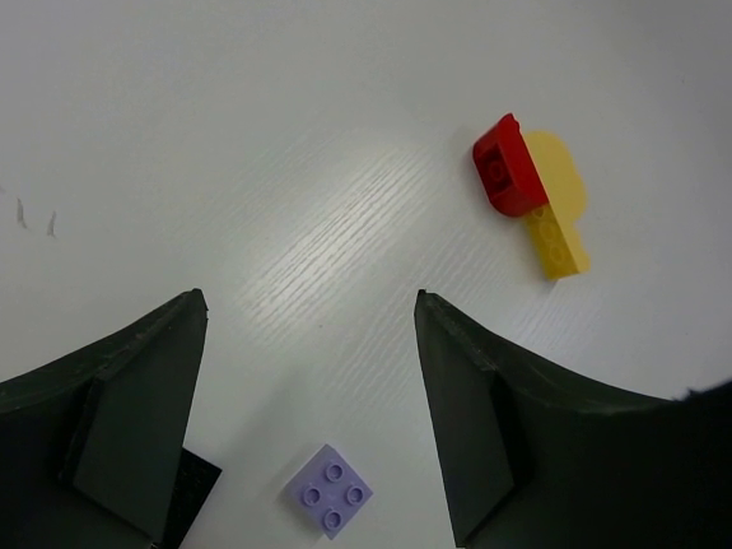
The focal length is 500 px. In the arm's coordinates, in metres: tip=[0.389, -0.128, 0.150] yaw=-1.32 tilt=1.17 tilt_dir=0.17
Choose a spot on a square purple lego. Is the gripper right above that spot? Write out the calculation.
Square purple lego: pixel (327, 491)
Going straight down, the gripper lands at: (274, 348)
Error right in the image ≈ 0.027 m
Error up in the image ≈ -0.072 m
Image right, in the arm's axes = (cos(yaw), sin(yaw)) = (cos(-1.32), sin(-1.32)) = (0.248, -0.969)
Image up, in the arm's axes = (-sin(yaw), cos(yaw)) = (0.969, 0.248)
Move = error right × image right + error up × image up = 0.027 × (0.248, -0.969) + (-0.072) × (0.969, 0.248) = (-0.063, -0.044) m
Target = tip + move = (0.389, -0.128) + (-0.063, -0.044) = (0.326, -0.172) m
Length of the move = √((-0.063)² + (-0.044)²) = 0.077 m
Lined up (within 0.02 m)? 0.077 ≥ 0.02, so no
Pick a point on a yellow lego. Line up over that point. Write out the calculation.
Yellow lego: pixel (550, 223)
Going straight down, the gripper lands at: (274, 348)
Error right in the image ≈ 0.171 m
Error up in the image ≈ 0.077 m
Image right, in the arm's axes = (cos(yaw), sin(yaw)) = (cos(-1.32), sin(-1.32)) = (0.248, -0.969)
Image up, in the arm's axes = (-sin(yaw), cos(yaw)) = (0.969, 0.248)
Move = error right × image right + error up × image up = 0.171 × (0.248, -0.969) + 0.077 × (0.969, 0.248) = (0.117, -0.147) m
Target = tip + move = (0.389, -0.128) + (0.117, -0.147) = (0.506, -0.275) m
Length of the move = √(0.117² + (-0.147)²) = 0.188 m
Already lined up (within 0.02 m)? 0.188 ≥ 0.02, so no
